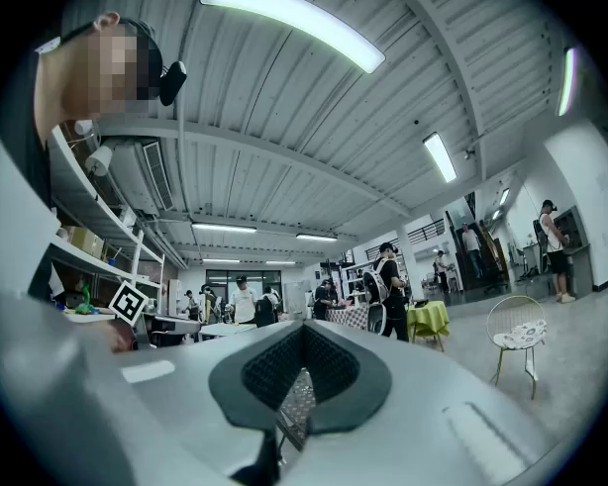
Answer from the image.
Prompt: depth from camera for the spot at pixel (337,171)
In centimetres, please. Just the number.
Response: 208.0

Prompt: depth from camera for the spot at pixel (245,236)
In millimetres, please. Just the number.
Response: 3935

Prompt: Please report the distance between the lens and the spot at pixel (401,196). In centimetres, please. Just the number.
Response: 292.0

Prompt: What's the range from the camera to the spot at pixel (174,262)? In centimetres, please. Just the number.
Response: 387.0

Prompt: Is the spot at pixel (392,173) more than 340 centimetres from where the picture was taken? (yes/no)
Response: No

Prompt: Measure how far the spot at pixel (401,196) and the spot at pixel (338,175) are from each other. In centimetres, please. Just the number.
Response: 187.4

